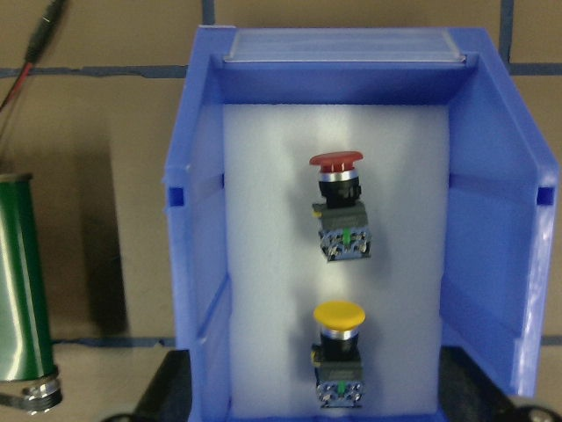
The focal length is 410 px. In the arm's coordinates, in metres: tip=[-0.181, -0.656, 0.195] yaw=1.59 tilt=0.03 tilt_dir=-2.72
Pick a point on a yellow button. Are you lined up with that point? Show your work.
Yellow button: at (340, 316)
Going straight down, the gripper lands at: (300, 264)
Offset right in the image ≈ 0.029 m
Offset up in the image ≈ -0.037 m
Image right, in the arm's axes = (cos(yaw), sin(yaw)) = (cos(1.59), sin(1.59)) = (-0.019, 1.000)
Image up, in the arm's axes = (-sin(yaw), cos(yaw)) = (-1.000, -0.019)
Move = offset right × image right + offset up × image up = 0.029 × (-0.019, 1.000) + (-0.037) × (-1.000, -0.019) = (0.036, 0.030) m
New position = tip + move = (-0.181, -0.656) + (0.036, 0.030) = (-0.145, -0.626) m
Length of the move = √(0.036² + 0.030²) = 0.047 m
Lined up (within 0.02 m)? 0.047 ≥ 0.02, so no
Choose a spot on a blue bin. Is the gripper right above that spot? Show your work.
Blue bin: at (504, 167)
Going straight down, the gripper lands at: (300, 264)
Offset right in the image ≈ 0.119 m
Offset up in the image ≈ 0.073 m
Image right, in the arm's axes = (cos(yaw), sin(yaw)) = (cos(1.59), sin(1.59)) = (-0.019, 1.000)
Image up, in the arm's axes = (-sin(yaw), cos(yaw)) = (-1.000, -0.019)
Move = offset right × image right + offset up × image up = 0.119 × (-0.019, 1.000) + 0.073 × (-1.000, -0.019) = (-0.075, 0.118) m
New position = tip + move = (-0.181, -0.656) + (-0.075, 0.118) = (-0.256, -0.538) m
Length of the move = √((-0.075)² + 0.118²) = 0.140 m
Lined up (within 0.02 m)? 0.140 ≥ 0.02, so no
